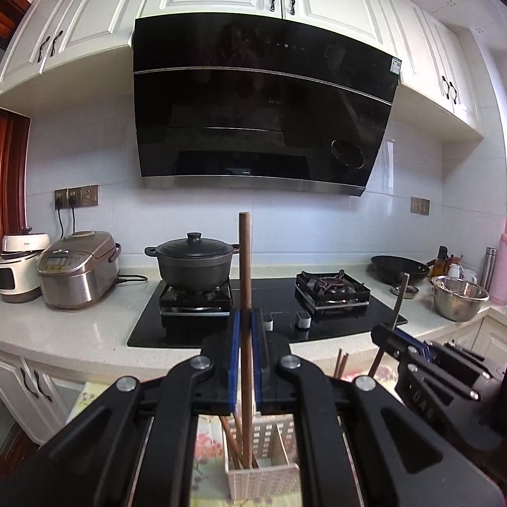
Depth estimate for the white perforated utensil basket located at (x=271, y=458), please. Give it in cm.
30.1
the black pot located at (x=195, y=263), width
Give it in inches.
6.9
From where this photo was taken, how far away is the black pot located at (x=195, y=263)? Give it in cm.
63.1
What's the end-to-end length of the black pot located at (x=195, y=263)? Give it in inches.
10.5
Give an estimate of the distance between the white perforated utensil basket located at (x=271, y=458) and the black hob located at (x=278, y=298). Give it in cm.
54.2
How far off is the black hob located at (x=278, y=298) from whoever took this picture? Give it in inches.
31.5
